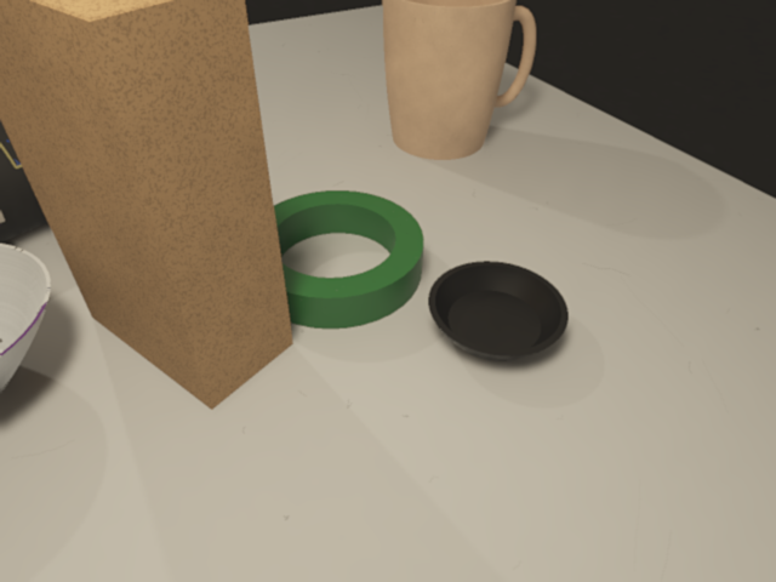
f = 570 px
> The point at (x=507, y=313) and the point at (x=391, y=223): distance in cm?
9
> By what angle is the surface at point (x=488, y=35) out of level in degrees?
88
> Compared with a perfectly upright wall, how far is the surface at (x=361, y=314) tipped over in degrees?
0
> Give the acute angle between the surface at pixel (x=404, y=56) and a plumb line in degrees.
3
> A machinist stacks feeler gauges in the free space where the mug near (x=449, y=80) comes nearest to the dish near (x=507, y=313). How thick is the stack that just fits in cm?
15
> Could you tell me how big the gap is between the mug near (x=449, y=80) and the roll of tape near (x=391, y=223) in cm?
10
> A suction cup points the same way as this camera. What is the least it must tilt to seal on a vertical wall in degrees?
41
